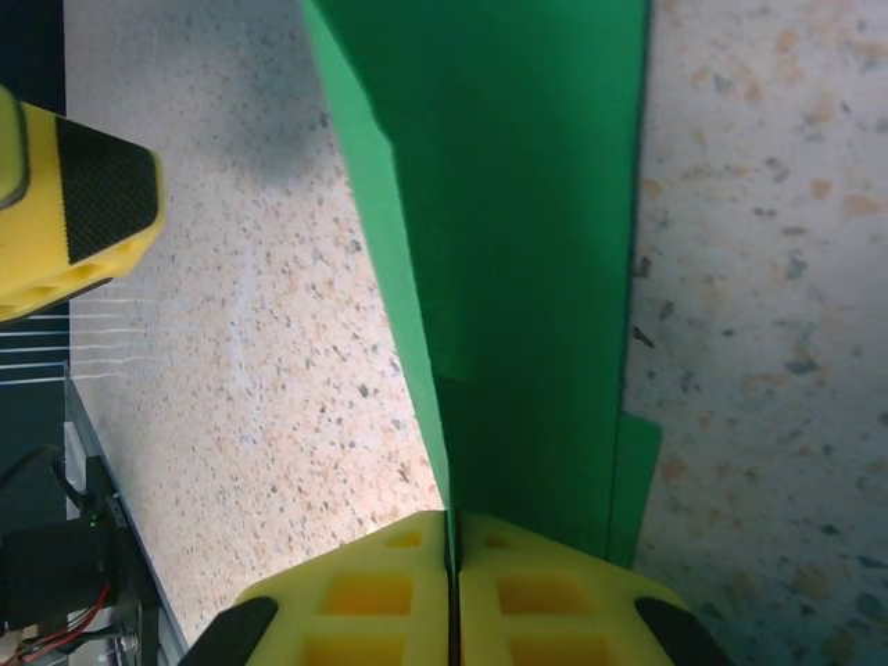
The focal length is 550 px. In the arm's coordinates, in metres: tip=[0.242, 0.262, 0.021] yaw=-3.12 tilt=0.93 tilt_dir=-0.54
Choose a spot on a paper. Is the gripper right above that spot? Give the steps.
Paper: pixel (527, 250)
Where the gripper would land: (510, 520)
Offset right in the image ≈ 0.011 m
Offset up in the image ≈ 0.050 m
Image right, in the arm's axes = (cos(yaw), sin(yaw)) = (cos(-3.12), sin(-3.12)) = (-1.000, -0.022)
Image up, in the arm's axes = (-sin(yaw), cos(yaw)) = (0.022, -1.000)
Move = offset right × image right + offset up × image up = 0.011 × (-1.000, -0.022) + 0.050 × (0.022, -1.000) = (-0.010, -0.050) m
Goal = tip + move = (0.242, 0.262) + (-0.010, -0.050) = (0.232, 0.212) m
Length of the move = √((-0.010)² + (-0.050)²) = 0.051 m
Lined up (within 0.02 m)? 0.051 ≥ 0.02, so no
